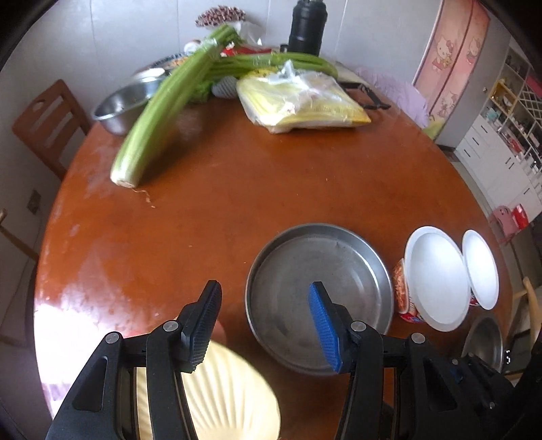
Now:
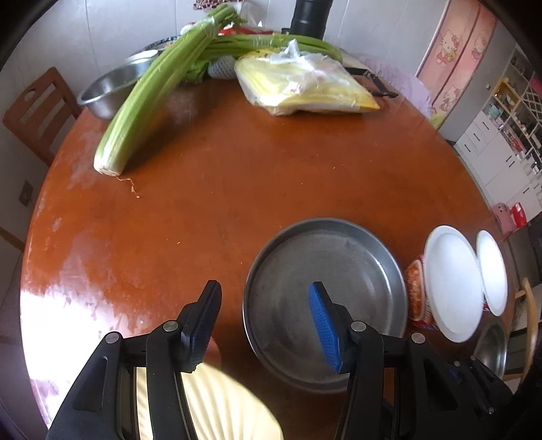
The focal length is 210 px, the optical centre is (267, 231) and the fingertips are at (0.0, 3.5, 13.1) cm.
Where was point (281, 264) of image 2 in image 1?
[278, 264]
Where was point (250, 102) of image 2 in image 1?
[251, 120]
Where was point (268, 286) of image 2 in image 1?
[267, 282]
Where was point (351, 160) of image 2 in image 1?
[343, 172]
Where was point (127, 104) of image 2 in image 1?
[141, 123]
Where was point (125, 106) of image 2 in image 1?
[139, 125]
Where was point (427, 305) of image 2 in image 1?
[410, 297]
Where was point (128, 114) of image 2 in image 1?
[143, 132]
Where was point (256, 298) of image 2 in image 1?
[257, 292]
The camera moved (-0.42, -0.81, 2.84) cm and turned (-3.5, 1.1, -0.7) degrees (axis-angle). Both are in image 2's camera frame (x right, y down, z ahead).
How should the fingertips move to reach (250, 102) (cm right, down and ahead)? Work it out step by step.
In image 1: (251, 120)
Lens distortion: too large to triangulate
Estimated depth ≈ 25.1 cm
Right of the camera ≈ -2.3 cm
Down from the camera ≈ -18.1 cm
From the fingertips = (right, down, depth) − fingertips = (-2.3, -18.1, 25.1) − (0.0, 3.5, 13.1) = (-2.3, -21.6, 12.0) cm
Between the fingers? no
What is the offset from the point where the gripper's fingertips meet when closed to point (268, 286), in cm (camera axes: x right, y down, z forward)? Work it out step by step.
In image 1: (267, 282)
Lens distortion: small
Without the rotation = (267, 282) rotated by (3.5, -1.1, 0.7) degrees = (262, 269)
Shift in y = 269 − 286 = -17 px
Pixels from centre = 269 − 231 = 38 px
Depth = (focal length × move down − pixels from centre × move ahead) / shift = (210 × (-0.81) − 38 × 2.84) / (-17) = (-170.1 − 107.92) / (-17) = -278.02 / (-17) = 16.4 cm
Right of the camera = (x − centre x) × depth / focal length = (268 − 267) × 16.4 / 210 = 0.1 cm
Down from the camera = (y − centre y) × depth / focal length = (286 − 231) × 16.4 / 210 = 4.3 cm
From the fingertips = (right, down, depth) − fingertips = (0.1, 4.3, 16.4) − (0.0, 3.5, 13.1) = (0.1, 0.8, 3.3) cm
Between the fingers? no
